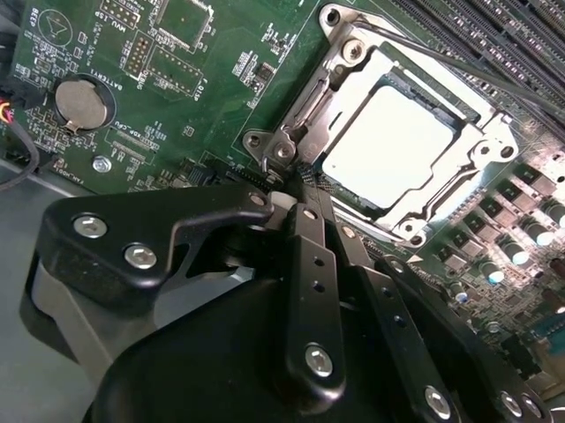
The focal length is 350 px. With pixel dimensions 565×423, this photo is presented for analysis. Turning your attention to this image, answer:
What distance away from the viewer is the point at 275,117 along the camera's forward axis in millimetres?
145

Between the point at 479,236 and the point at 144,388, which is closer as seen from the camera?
the point at 144,388

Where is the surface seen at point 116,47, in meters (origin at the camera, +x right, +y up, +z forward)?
(-0.062, 0.062, 0.132)

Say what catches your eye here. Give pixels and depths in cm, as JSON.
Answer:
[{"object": "cpu cover", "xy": [481, 158], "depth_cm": 14.7}]

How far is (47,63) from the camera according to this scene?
0.136 m

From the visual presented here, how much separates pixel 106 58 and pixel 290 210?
9.3cm

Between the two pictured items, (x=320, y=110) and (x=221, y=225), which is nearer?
(x=221, y=225)

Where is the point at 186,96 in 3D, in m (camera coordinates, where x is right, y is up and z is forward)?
(-0.038, 0.046, 0.141)

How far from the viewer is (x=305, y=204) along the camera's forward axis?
12.4cm

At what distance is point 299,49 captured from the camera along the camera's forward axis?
0.131 meters

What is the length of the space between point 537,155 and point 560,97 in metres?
0.025

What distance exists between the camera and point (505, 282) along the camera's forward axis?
7.39 inches

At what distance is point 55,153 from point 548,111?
8.18 inches

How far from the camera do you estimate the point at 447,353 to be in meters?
0.092

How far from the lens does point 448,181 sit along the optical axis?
152mm

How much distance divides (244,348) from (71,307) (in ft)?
0.113

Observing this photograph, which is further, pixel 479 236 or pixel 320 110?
pixel 479 236

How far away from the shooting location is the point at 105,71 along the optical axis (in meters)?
0.137
